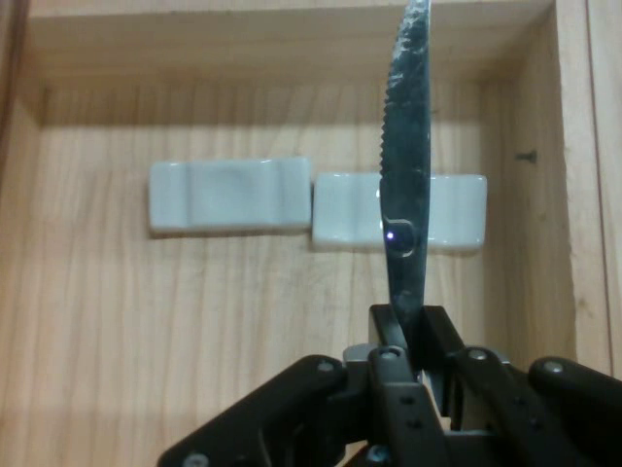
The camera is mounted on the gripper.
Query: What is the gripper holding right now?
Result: It is holding a metal knife with a serrated edge.
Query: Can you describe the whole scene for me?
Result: A black robotic gripper holds a metal knife upright in view over a shallow, light wooden box. Two glossy white rectangular pieces with raised ends lie end to end inside the box.
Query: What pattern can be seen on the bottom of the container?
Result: Streaky natural wood grain
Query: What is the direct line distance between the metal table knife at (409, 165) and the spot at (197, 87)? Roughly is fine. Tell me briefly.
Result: Best guess: 28 cm.
